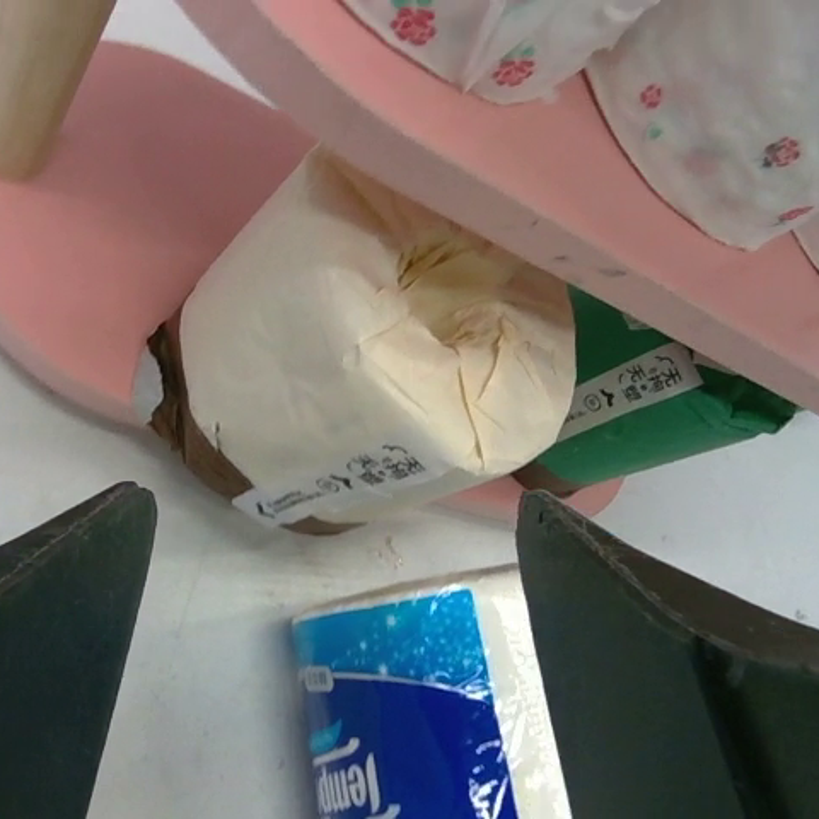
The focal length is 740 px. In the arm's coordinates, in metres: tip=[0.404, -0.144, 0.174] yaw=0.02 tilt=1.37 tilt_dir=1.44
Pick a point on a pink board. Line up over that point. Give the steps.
Pink board: pixel (517, 169)
Spot straight below the gripper: (84, 613)
Error right in the image ≈ 0.029 m
Error up in the image ≈ 0.078 m
Image right, in the arm's axes = (cos(yaw), sin(yaw)) = (cos(0.02), sin(0.02)) = (1.000, 0.020)
Image up, in the arm's axes = (-sin(yaw), cos(yaw)) = (-0.020, 1.000)
Move = error right * image right + error up * image up = 0.029 * (1.000, 0.020) + 0.078 * (-0.020, 1.000) = (0.027, 0.079) m
Goal = tip + move = (0.404, -0.144) + (0.027, 0.079) = (0.431, -0.065) m
Distance to move = sqrt(0.027^2 + 0.079^2) = 0.083 m
Lined up to begin with (within 0.02 m)? 0.083 >= 0.02, so no
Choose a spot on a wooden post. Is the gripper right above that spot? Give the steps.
Wooden post: pixel (41, 43)
Spot straight below the gripper: (84, 613)
Error right in the image ≈ -0.068 m
Error up in the image ≈ 0.145 m
Image right, in the arm's axes = (cos(yaw), sin(yaw)) = (cos(0.02), sin(0.02)) = (1.000, 0.020)
Image up, in the arm's axes = (-sin(yaw), cos(yaw)) = (-0.020, 1.000)
Move = error right * image right + error up * image up = -0.068 * (1.000, 0.020) + 0.145 * (-0.020, 1.000) = (-0.071, 0.144) m
Goal = tip + move = (0.404, -0.144) + (-0.071, 0.144) = (0.333, 0.000) m
Distance to move = sqrt((-0.071)^2 + 0.144^2) = 0.161 m
Lined up (within 0.02 m)? 0.161 >= 0.02, so no
